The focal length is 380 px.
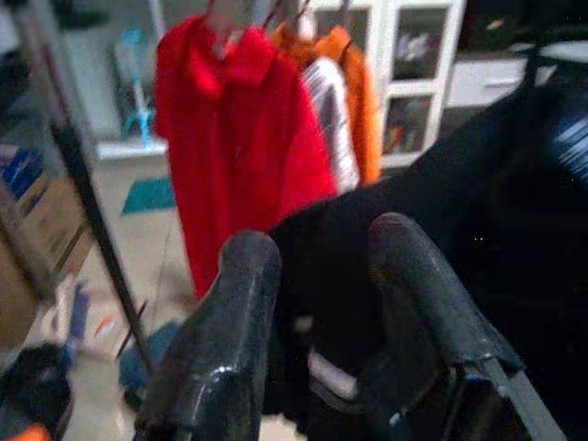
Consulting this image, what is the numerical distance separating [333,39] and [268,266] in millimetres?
656

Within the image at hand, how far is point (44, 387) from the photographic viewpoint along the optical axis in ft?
2.640

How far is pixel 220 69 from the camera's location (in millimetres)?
528

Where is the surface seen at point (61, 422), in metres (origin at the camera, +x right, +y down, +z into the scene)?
(-0.516, 0.443, 0.805)

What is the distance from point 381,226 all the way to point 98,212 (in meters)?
0.494

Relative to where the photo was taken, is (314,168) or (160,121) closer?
(314,168)

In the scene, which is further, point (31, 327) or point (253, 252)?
point (31, 327)

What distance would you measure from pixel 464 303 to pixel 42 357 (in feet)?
3.478

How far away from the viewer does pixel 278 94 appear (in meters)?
0.494

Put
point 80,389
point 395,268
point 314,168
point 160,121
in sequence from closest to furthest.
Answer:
point 395,268, point 314,168, point 160,121, point 80,389

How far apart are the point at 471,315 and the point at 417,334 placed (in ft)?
0.033

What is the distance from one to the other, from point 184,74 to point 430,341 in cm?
58.8

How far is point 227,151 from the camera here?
59.3cm

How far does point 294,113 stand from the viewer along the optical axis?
489 mm

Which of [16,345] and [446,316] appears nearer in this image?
[446,316]

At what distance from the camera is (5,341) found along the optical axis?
2.983 feet

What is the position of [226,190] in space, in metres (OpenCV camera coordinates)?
(-0.119, -0.049, 0.629)

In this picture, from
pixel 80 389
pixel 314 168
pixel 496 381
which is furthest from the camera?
pixel 80 389

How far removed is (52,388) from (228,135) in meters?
0.701

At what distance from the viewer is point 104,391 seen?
0.892 meters

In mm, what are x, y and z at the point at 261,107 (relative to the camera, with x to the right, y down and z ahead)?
(-49, -157, 515)

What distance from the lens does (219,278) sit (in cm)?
7.6

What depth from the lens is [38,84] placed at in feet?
1.317
